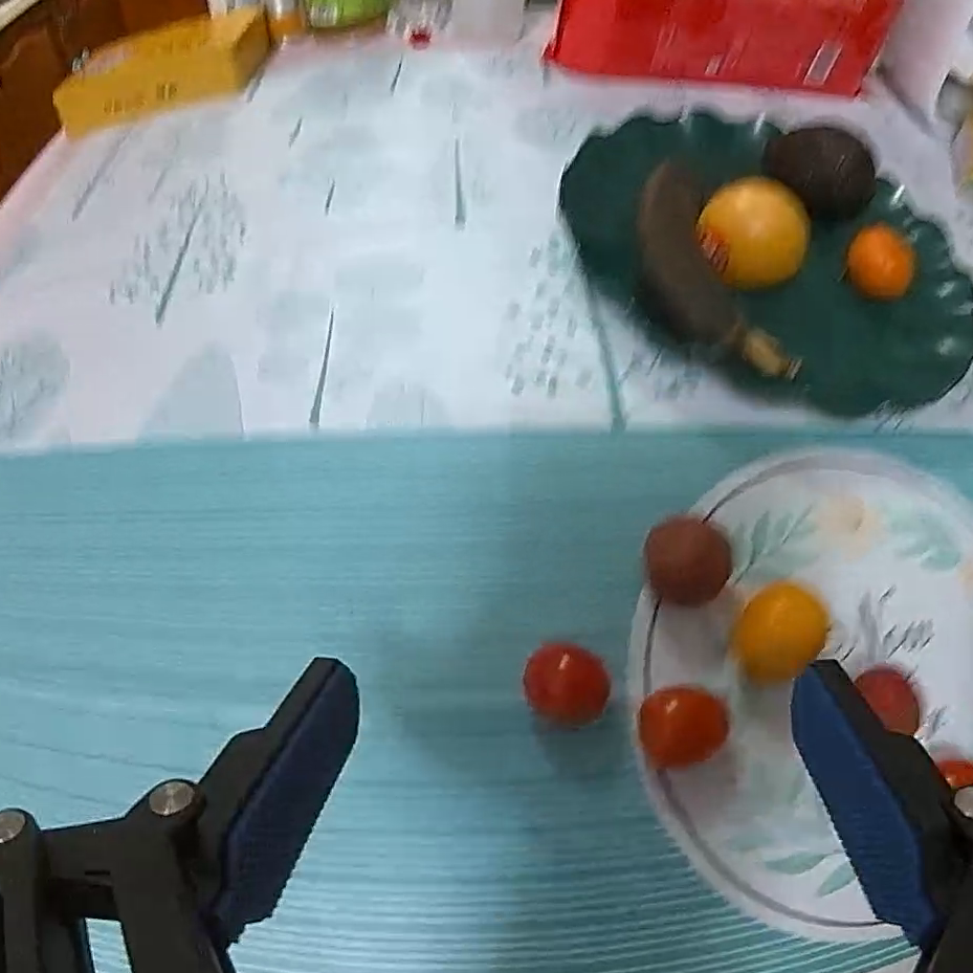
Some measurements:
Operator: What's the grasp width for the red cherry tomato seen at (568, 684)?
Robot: 28 millimetres or so.
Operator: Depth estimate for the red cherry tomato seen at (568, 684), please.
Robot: Close to 191 millimetres.
